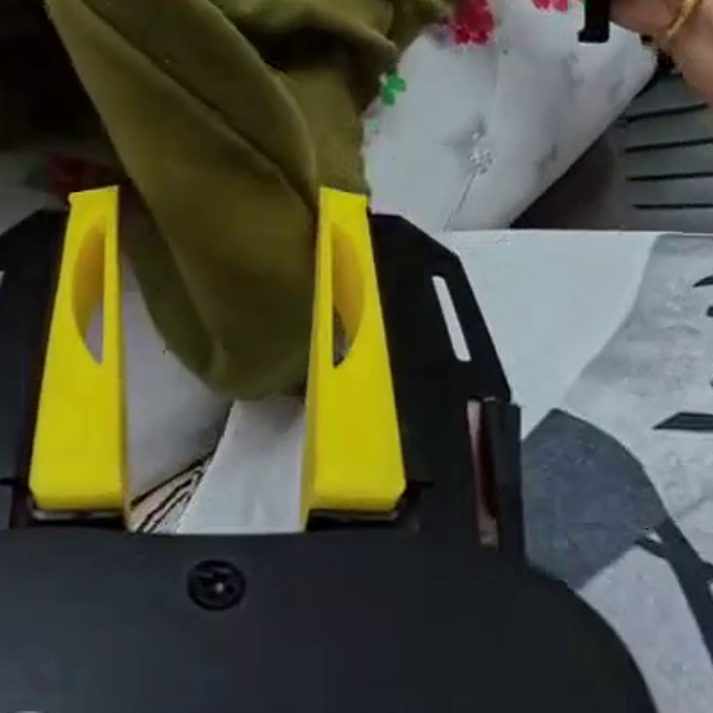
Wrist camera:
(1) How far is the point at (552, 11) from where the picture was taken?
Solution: approx. 43.6 centimeters
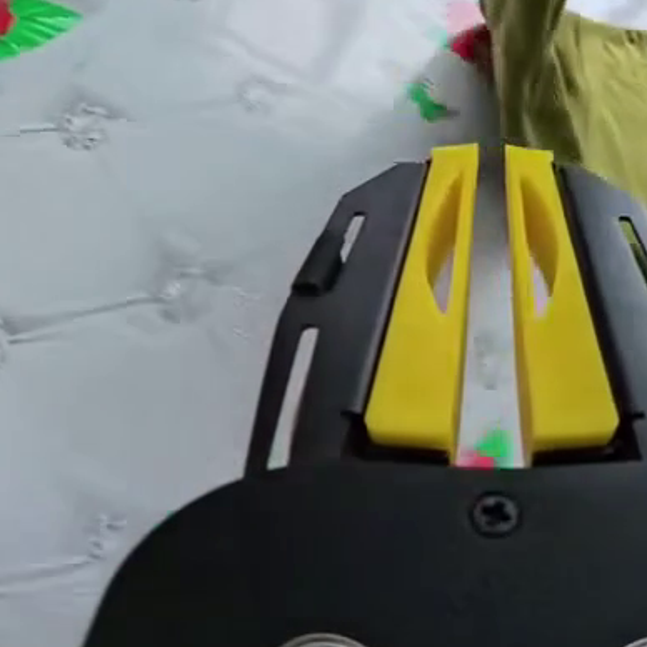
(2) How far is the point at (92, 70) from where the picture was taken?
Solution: approx. 25.2 centimeters
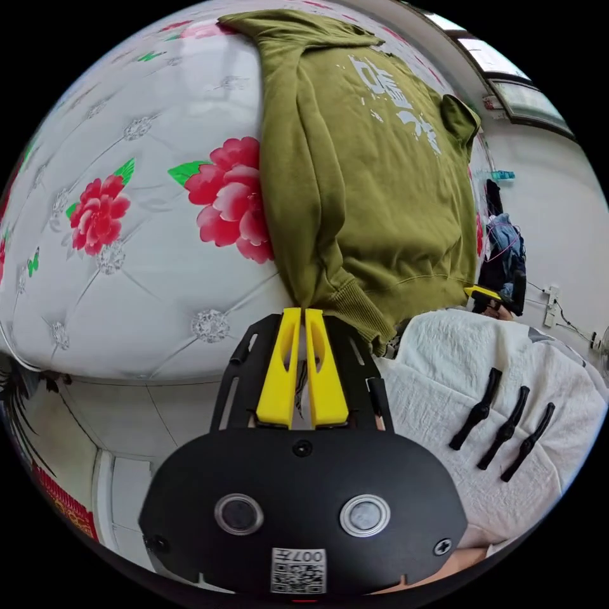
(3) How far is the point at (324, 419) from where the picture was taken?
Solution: approx. 6.1 centimeters
